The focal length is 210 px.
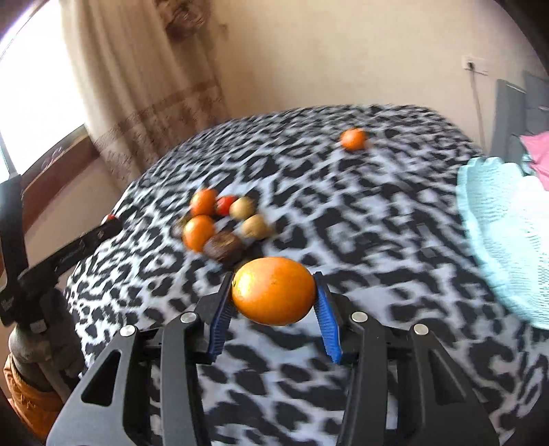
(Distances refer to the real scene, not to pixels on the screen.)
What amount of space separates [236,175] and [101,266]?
0.920 feet

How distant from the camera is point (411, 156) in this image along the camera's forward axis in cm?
25.9

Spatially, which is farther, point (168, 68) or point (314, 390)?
point (168, 68)

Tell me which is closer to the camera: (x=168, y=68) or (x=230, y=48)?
(x=168, y=68)

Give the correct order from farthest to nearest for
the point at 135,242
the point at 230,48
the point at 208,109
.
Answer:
the point at 208,109 → the point at 230,48 → the point at 135,242

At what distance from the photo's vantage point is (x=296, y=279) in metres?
0.10

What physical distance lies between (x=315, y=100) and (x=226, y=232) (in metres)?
1.09

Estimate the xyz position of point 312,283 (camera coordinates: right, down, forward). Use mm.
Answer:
(21, 30, 104)

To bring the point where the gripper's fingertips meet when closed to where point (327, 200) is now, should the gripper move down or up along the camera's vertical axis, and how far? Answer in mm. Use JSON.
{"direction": "up", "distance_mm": 66}

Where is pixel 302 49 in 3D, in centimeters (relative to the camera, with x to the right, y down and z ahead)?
(15.8, -92.1, 81.5)

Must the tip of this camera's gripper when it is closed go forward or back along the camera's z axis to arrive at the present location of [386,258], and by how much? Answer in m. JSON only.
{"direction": "forward", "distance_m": 0.043}

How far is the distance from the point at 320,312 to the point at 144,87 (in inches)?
38.87

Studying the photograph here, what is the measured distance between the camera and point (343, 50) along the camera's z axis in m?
0.75

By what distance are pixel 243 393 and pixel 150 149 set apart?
0.83 meters

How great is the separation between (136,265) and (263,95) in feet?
3.87

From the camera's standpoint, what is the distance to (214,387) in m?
0.12

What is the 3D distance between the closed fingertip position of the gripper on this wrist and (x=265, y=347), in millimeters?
62

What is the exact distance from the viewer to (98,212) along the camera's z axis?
634 millimetres

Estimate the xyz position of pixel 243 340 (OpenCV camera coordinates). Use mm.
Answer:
(-23, 95, 154)

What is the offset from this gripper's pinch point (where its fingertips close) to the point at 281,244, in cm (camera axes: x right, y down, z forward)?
(0.8, -1.6, 9.0)

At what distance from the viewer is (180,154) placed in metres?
0.48

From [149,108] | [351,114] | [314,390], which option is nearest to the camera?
[314,390]

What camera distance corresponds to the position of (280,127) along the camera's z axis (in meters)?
0.44

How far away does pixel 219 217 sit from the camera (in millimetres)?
277

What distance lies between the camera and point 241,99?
1.14 m

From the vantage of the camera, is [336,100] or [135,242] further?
[336,100]

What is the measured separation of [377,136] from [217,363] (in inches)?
15.66
